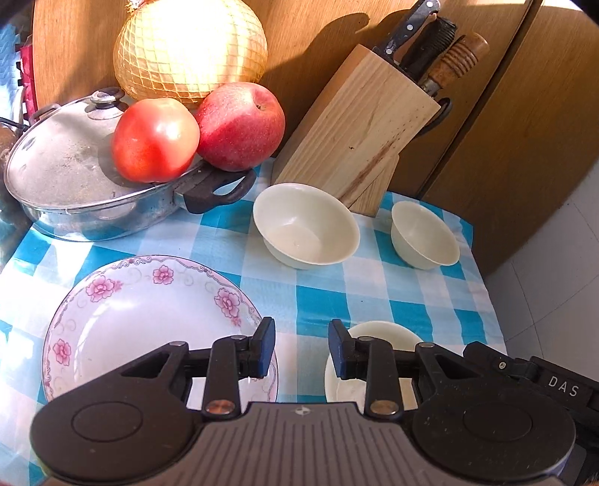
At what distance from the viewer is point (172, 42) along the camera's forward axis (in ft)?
0.51

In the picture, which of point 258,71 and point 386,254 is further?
point 386,254

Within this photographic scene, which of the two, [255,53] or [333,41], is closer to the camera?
[255,53]

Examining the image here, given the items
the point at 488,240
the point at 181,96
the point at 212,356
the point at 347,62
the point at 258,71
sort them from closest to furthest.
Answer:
the point at 212,356, the point at 181,96, the point at 258,71, the point at 347,62, the point at 488,240

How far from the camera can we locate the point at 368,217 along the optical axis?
0.40 meters

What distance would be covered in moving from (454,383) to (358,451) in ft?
0.12

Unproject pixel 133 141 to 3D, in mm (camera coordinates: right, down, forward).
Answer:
(-114, -80, 152)

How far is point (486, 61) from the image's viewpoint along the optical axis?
10.21 inches

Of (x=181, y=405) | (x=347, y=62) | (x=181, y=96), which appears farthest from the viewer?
(x=347, y=62)

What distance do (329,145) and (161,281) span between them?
242mm

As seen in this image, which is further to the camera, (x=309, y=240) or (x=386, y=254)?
(x=386, y=254)

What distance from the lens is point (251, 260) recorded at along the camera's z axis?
290mm

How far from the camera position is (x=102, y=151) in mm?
186

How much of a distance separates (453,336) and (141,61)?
1.474 ft

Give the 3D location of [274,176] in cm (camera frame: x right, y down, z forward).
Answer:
(-3.7, -11.3, 37.1)

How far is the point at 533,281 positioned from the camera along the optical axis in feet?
1.69

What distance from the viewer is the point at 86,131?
0.19 metres

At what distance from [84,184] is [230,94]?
0.469ft

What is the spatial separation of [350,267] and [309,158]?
0.14 meters

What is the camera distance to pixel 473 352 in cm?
16.2

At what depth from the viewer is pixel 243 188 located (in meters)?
0.24

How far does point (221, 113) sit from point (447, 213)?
1.495 ft

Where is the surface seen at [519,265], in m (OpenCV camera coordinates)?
(0.571, 0.018, 0.568)
